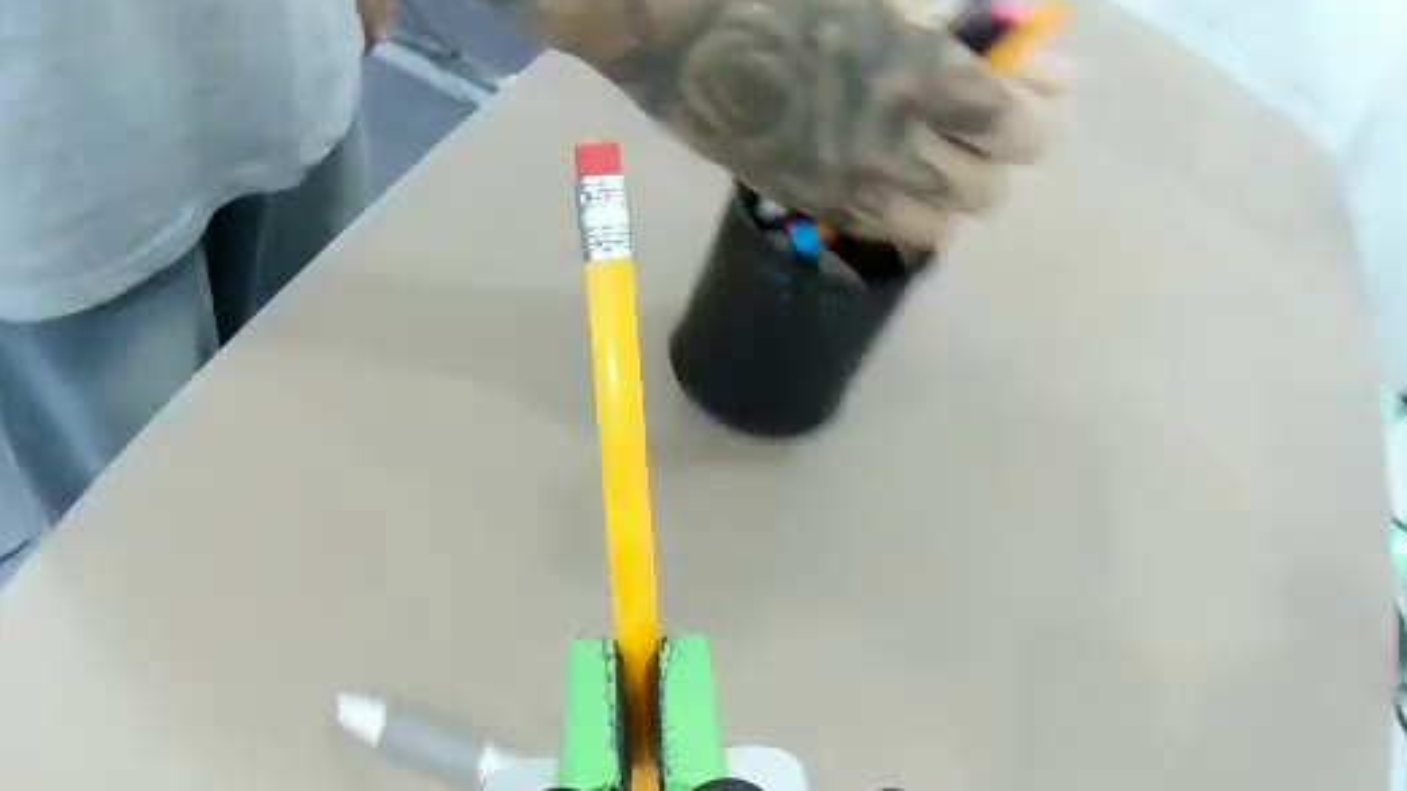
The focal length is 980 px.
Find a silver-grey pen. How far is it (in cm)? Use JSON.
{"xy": [414, 738], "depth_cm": 29.9}
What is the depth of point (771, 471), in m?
0.391
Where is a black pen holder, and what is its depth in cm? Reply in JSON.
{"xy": [779, 330], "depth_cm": 35.0}
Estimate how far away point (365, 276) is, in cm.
40.7
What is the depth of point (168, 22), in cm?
39.2
